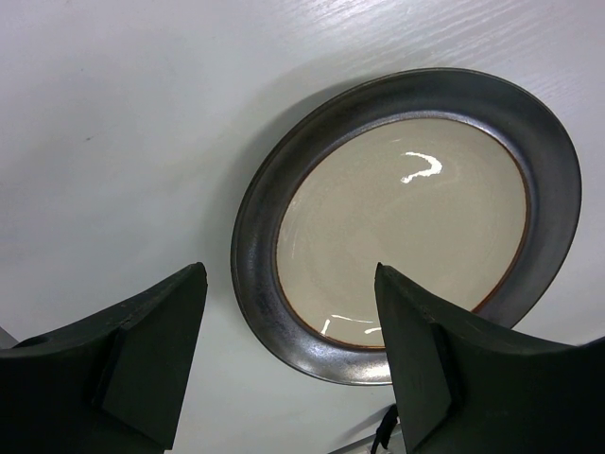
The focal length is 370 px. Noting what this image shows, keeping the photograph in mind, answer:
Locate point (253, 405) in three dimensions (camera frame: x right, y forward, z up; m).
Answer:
(-0.044, 0.308, -0.149)

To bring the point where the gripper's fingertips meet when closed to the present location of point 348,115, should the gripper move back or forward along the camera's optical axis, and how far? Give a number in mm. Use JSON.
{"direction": "forward", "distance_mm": 41}

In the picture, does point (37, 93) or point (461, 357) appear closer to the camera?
point (461, 357)

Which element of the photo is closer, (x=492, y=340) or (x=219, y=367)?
(x=492, y=340)

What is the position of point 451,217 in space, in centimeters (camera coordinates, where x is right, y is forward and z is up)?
(9.6, 24.5, 0.7)

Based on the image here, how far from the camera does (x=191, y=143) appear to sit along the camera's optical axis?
20.6cm

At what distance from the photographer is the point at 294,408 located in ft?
1.039

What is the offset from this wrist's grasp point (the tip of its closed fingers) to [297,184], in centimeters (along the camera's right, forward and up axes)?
(0.2, 6.0, 4.2)

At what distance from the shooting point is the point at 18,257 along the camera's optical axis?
0.221m

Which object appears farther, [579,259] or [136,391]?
[579,259]

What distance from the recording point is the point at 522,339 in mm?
74

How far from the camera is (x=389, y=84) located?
183mm

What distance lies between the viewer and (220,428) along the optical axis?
31.6 centimetres

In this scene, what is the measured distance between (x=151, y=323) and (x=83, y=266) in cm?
16.4

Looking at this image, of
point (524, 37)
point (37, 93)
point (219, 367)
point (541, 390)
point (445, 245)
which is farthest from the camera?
point (219, 367)

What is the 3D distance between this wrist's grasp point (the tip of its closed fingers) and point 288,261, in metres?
0.087

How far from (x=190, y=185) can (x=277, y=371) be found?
6.48 inches

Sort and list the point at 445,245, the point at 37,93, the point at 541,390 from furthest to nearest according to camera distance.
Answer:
the point at 445,245 → the point at 37,93 → the point at 541,390

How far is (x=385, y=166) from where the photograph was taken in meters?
0.221

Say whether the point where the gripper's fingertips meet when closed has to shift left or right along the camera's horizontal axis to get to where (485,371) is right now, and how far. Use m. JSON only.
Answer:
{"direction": "right", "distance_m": 0.036}

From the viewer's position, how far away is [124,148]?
202mm

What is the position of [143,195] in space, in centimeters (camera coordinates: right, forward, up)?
(-9.5, 21.5, 1.9)

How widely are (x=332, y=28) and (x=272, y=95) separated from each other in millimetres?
45

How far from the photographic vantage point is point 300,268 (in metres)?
0.241

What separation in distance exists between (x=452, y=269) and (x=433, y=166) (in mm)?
80

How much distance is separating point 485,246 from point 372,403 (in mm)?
174

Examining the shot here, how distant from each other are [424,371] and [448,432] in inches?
0.60
